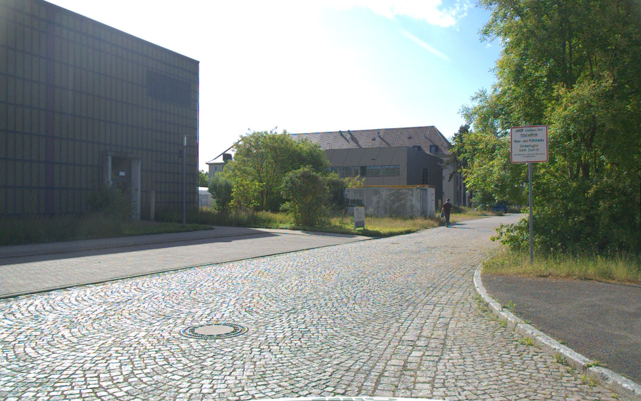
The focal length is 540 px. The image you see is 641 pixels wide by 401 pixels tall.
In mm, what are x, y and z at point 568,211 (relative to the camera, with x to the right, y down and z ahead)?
(5952, 330, 13206)

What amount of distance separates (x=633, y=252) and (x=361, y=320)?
23.3 feet

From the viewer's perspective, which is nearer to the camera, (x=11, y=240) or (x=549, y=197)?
(x=549, y=197)

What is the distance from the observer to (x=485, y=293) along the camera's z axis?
8655mm

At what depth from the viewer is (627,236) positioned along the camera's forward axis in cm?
1135

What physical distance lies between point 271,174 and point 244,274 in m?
33.4

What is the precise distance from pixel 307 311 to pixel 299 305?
9.8 inches

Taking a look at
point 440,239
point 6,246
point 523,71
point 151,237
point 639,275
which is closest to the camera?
point 639,275

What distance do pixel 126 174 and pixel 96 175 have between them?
2.83 metres

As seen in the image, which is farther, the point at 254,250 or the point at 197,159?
the point at 197,159

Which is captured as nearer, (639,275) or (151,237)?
(639,275)

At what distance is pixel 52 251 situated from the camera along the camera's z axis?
14534 millimetres

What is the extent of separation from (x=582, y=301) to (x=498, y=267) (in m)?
3.67

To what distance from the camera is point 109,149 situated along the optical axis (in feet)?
96.3

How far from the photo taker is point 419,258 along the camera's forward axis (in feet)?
49.2

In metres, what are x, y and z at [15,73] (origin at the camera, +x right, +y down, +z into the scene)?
(-14.02, -5.32, 24.34)

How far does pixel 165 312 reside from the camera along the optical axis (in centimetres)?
725

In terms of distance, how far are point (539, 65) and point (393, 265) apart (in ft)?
20.2

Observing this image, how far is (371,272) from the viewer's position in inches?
453

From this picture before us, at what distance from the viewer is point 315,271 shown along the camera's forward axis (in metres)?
11.6

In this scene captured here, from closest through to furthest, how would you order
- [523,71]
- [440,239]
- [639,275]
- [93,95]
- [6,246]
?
[639,275]
[523,71]
[6,246]
[440,239]
[93,95]

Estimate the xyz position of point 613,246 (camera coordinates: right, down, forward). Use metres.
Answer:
(6.14, 0.99, 11.52)

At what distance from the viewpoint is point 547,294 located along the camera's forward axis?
333 inches
